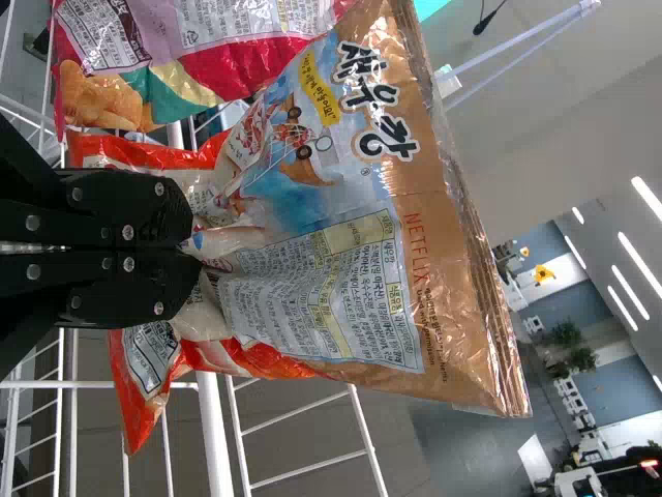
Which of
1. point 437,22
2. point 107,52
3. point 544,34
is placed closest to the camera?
point 107,52

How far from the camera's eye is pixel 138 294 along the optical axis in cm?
13.2

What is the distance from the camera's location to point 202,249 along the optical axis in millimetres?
154

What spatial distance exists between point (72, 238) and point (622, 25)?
150.5 centimetres

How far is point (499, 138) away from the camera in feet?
4.14

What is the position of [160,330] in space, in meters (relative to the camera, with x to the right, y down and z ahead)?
(-0.069, 0.034, 0.162)

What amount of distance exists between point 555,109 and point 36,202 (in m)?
1.36

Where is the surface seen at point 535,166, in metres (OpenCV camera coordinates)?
(0.675, -0.271, 1.371)

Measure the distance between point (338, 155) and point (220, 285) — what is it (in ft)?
0.21

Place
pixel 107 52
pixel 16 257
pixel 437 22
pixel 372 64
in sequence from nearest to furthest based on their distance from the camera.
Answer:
1. pixel 16 257
2. pixel 372 64
3. pixel 107 52
4. pixel 437 22

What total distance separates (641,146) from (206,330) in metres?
1.76

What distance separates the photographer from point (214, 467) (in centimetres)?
22.7

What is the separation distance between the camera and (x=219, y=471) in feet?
0.74

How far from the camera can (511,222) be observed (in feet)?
5.57

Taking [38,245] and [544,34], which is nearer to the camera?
[38,245]

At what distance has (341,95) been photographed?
0.14m

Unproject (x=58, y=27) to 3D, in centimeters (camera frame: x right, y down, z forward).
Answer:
(-17.0, -13.5, 24.8)

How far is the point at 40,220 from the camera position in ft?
0.34

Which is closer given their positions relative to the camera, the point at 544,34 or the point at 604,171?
the point at 544,34

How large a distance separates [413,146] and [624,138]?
159.0cm

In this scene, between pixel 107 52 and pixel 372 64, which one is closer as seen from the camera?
pixel 372 64

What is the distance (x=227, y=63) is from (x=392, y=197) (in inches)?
7.26

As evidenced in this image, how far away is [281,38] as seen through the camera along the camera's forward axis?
25.1 cm
